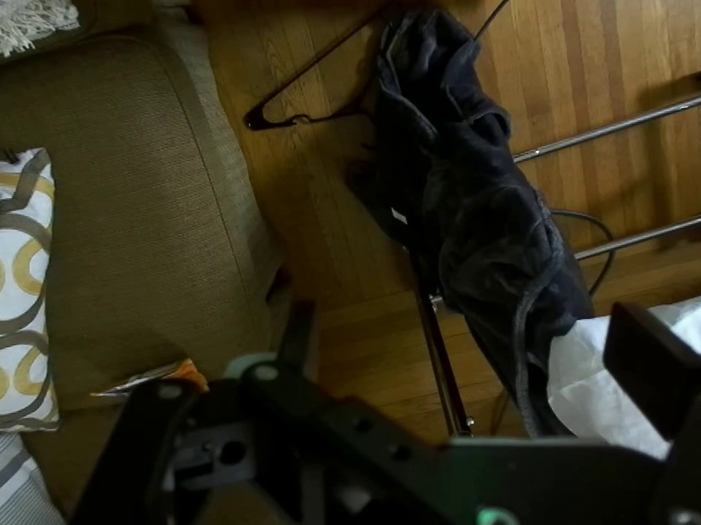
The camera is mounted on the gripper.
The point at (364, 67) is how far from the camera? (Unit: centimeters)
113.1 centimeters.
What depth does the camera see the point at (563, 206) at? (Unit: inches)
47.7 inches.
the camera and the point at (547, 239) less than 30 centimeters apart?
Nope.
